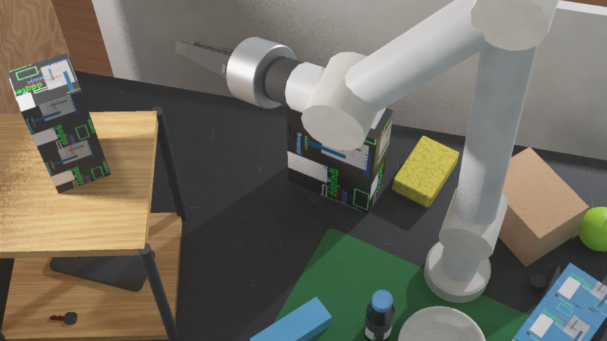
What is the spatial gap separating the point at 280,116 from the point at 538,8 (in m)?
0.792

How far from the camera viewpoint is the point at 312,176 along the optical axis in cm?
142.1

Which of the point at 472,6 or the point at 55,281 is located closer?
the point at 472,6

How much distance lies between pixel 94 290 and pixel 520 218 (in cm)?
68.7

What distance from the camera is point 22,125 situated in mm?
1169

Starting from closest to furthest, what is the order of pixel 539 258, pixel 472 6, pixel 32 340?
pixel 472 6 → pixel 32 340 → pixel 539 258

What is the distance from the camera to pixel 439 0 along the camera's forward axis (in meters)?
1.502

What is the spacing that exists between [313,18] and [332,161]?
0.379m

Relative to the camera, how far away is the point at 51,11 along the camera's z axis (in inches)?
58.42

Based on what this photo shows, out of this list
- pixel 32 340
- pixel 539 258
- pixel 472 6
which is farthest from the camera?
pixel 539 258

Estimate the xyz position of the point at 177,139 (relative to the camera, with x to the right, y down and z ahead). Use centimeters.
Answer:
(-23.0, -5.6, 152.2)

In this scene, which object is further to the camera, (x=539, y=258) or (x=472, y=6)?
(x=539, y=258)

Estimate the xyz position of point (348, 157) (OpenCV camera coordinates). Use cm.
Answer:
(7.1, -2.1, 132.4)

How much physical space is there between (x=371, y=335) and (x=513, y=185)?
0.338 metres

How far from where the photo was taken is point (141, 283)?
4.372ft

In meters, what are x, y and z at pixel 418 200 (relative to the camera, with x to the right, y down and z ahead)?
(0.197, 0.052, 1.432)

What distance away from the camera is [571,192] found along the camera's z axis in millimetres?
1344

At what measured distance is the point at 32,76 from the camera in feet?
3.241

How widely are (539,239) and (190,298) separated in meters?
0.561

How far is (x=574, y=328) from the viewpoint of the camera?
4.185 ft

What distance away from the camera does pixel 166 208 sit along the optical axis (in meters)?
1.440

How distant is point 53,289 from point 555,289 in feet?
2.613
